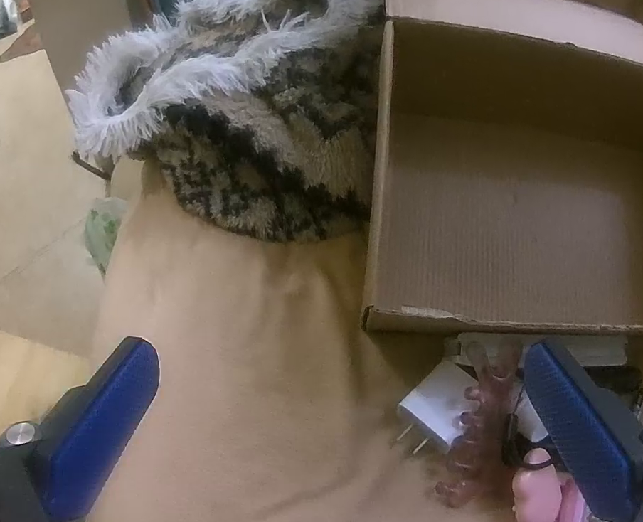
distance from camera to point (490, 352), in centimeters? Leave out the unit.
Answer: 24.7
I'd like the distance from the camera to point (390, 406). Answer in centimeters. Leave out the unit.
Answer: 25.7
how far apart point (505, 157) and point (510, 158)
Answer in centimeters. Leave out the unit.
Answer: 0.4
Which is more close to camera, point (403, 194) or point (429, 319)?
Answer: point (429, 319)
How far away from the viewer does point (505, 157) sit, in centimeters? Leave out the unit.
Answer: 32.6
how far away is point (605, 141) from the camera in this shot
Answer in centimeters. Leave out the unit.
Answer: 32.2
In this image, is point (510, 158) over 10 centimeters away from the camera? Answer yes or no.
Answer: Yes
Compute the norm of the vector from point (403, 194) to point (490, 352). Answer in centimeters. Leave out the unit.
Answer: 13.7
